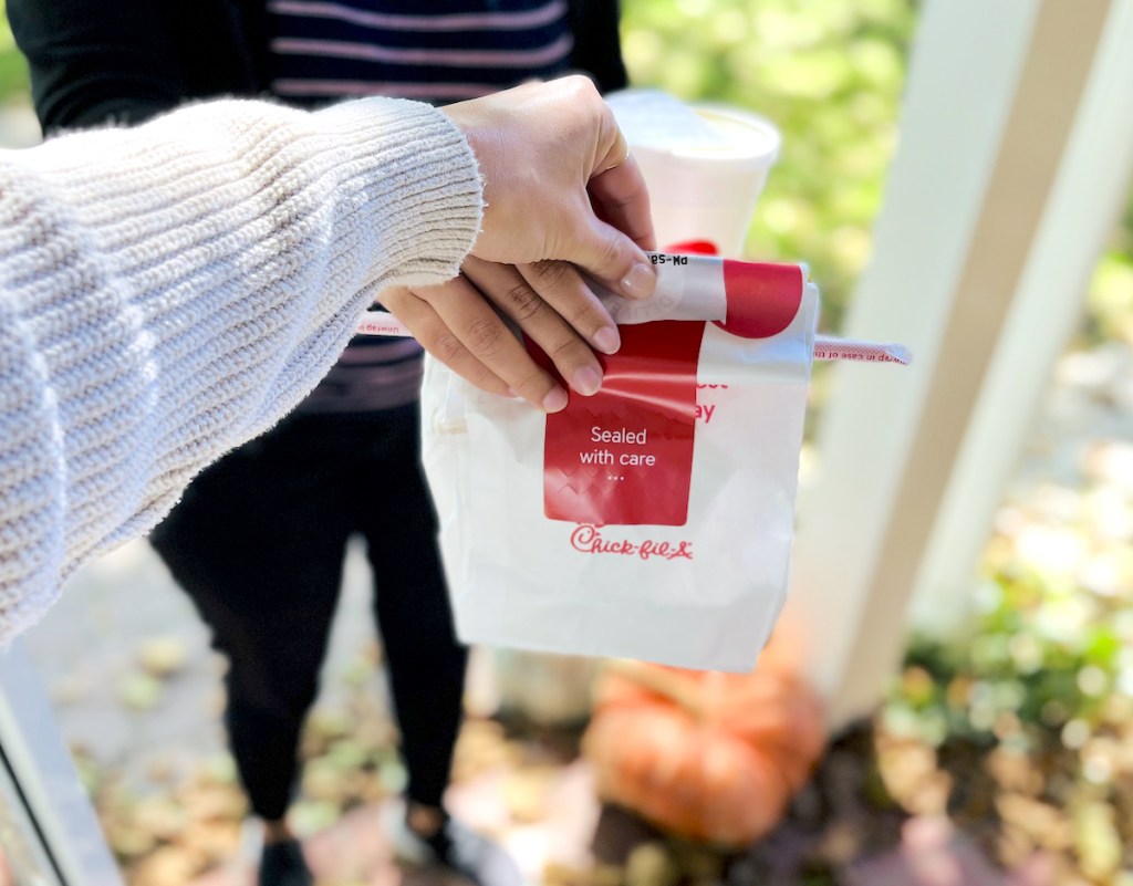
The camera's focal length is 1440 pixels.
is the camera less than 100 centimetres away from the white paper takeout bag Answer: yes
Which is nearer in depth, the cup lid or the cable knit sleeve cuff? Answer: the cable knit sleeve cuff
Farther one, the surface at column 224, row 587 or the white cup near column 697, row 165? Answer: the surface at column 224, row 587
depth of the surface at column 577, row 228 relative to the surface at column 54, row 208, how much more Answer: about 11.3 centimetres
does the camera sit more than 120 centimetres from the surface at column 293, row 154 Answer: no
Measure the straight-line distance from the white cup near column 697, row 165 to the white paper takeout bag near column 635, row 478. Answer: about 15.8 centimetres
